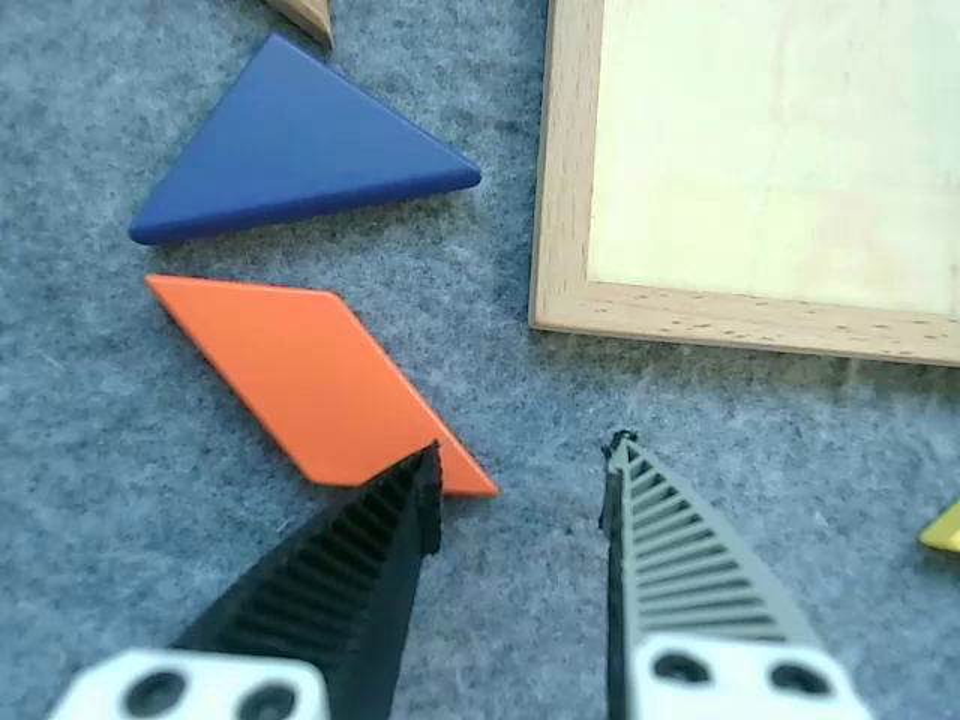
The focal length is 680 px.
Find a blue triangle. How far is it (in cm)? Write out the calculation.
Position in the image: (294, 146)
Opposite edges: (274, 34), (307, 216)
Size in pixels = sqrt((307 - 274)**2 + (216 - 34)**2) = 185 px
Actual size ~ 3.4 cm
Distance from the camera = focal length * actual size / size in pixels = 680 * 3.4 / 185 = 12.5 cm
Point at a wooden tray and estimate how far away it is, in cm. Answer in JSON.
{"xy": [752, 156], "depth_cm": 13.9}
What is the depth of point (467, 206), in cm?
13.6
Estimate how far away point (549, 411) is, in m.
0.134
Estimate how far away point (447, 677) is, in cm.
12.8
